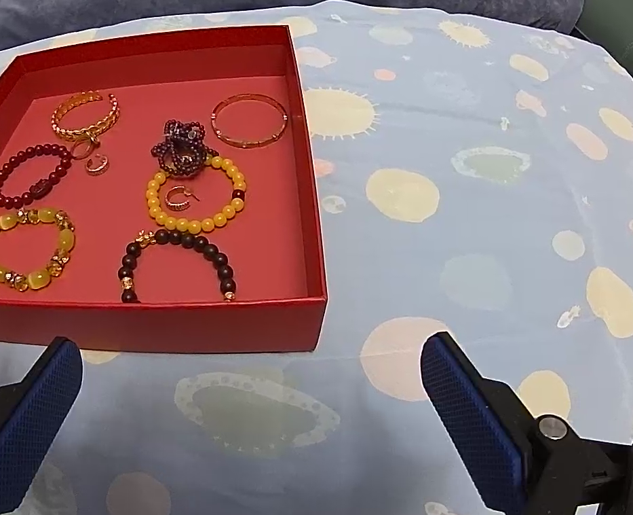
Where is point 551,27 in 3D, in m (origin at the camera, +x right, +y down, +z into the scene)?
(0.656, -0.582, 0.876)

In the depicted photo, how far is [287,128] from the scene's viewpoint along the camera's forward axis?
0.943 feet

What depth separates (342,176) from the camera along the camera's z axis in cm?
26.5

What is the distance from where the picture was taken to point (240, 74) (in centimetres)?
32.1

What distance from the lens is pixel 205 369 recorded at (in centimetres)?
18.8

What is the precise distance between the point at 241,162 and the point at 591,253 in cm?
24.7

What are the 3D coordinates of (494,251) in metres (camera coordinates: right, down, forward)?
(0.108, -0.002, 0.239)

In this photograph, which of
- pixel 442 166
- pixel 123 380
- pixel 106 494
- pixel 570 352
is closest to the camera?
pixel 106 494

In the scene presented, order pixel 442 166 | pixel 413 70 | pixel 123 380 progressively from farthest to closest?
pixel 413 70, pixel 442 166, pixel 123 380

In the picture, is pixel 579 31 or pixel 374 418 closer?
pixel 374 418

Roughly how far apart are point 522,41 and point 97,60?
47.1 centimetres

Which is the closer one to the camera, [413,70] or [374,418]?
[374,418]

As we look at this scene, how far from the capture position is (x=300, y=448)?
0.171m

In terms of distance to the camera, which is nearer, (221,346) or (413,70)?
(221,346)

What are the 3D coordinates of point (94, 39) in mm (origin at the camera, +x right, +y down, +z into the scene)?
(-239, -241, 372)

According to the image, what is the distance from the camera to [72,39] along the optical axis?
373 mm

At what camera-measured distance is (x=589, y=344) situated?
0.676ft

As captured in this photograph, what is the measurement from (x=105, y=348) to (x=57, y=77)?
0.257 m

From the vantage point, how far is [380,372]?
0.637 ft

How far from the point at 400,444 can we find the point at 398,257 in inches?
4.00

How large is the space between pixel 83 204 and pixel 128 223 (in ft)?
0.131

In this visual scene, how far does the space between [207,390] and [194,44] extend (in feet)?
0.846

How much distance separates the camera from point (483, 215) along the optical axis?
0.255 m
